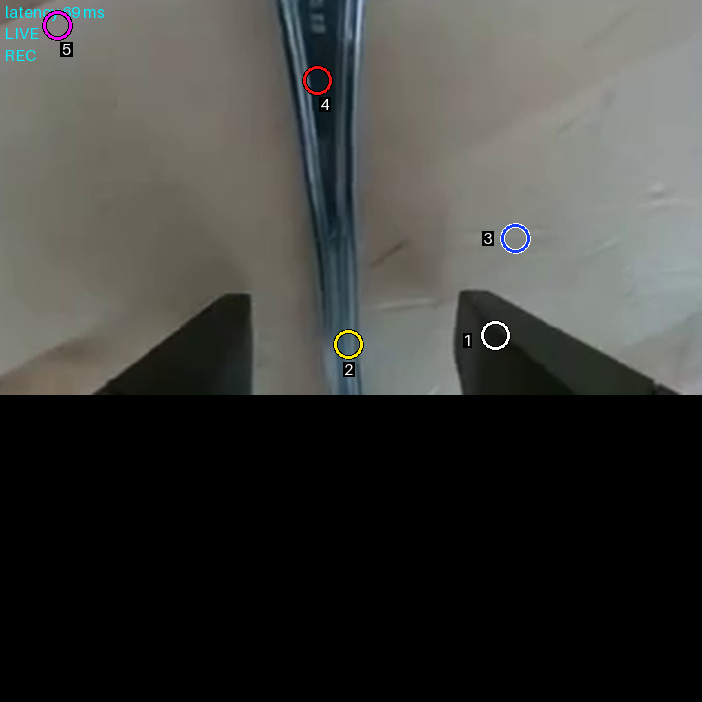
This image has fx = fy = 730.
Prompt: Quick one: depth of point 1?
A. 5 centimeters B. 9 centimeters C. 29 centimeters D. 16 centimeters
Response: B

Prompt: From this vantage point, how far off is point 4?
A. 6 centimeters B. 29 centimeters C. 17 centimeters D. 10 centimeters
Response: D

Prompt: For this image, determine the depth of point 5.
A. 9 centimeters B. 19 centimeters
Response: A

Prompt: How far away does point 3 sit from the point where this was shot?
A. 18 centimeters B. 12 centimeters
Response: B

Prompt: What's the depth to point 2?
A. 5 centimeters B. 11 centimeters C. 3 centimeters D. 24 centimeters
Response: B

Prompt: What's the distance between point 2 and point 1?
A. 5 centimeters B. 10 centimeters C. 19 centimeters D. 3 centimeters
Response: D

